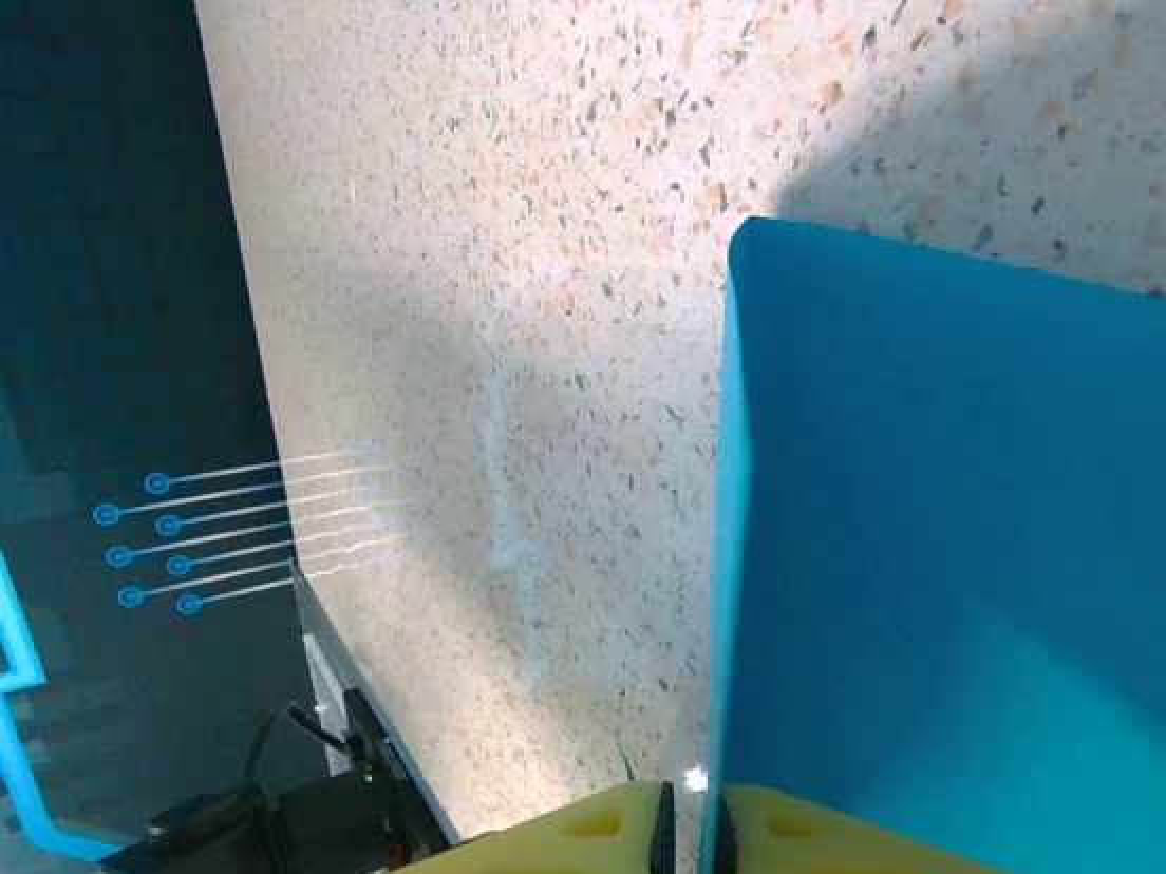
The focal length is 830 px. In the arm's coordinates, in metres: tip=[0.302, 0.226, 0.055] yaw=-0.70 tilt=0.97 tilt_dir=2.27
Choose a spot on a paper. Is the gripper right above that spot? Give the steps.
Paper: pixel (1014, 632)
Where the gripper would land: (953, 697)
Offset right in the picture ≈ 0.007 m
Offset up in the picture ≈ 0.013 m
Picture right, in the arm's axes = (cos(yaw), sin(yaw)) = (cos(-0.70), sin(-0.70)) = (0.765, -0.644)
Picture up, in the arm's axes = (-sin(yaw), cos(yaw)) = (0.644, 0.765)
Move = offset right × picture right + offset up × picture up = 0.007 × (0.765, -0.644) + 0.013 × (0.644, 0.765) = (0.014, 0.005) m
Target = tip + move = (0.302, 0.226) + (0.014, 0.005) = (0.316, 0.231) m
Distance to move = √(0.014² + 0.005²) = 0.015 m
Lined up (within 0.02 m)? 0.015 < 0.02, so yes
